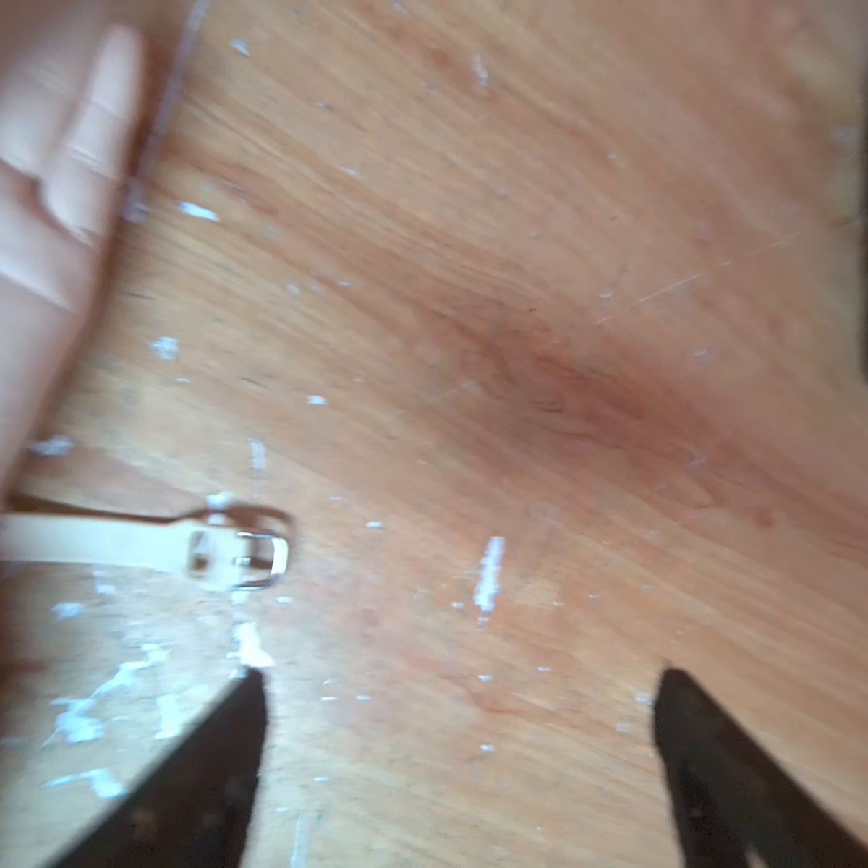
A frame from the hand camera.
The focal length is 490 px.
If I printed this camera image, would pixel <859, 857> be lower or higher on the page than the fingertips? lower
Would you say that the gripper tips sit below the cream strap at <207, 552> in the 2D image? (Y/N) Y
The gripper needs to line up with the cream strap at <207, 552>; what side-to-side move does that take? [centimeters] left: 9.0 cm
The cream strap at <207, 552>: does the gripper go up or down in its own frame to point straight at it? down
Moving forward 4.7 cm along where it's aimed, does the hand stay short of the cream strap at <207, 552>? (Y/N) Y
